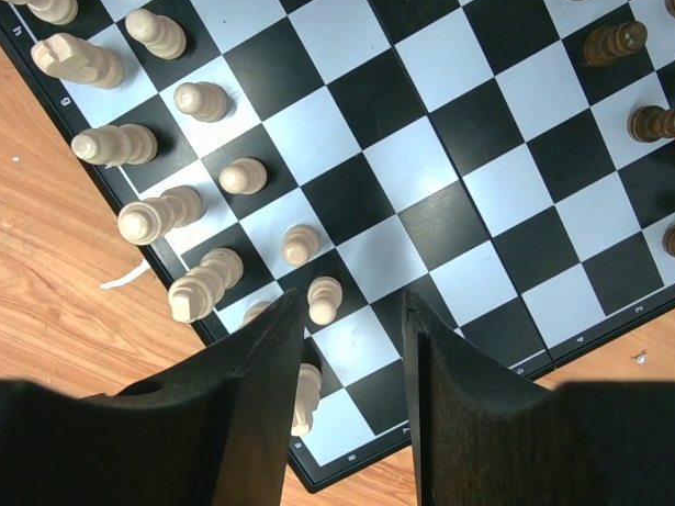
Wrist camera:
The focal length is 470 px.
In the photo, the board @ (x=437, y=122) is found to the right of the gripper.
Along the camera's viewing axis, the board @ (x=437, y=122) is 20 centimeters out.
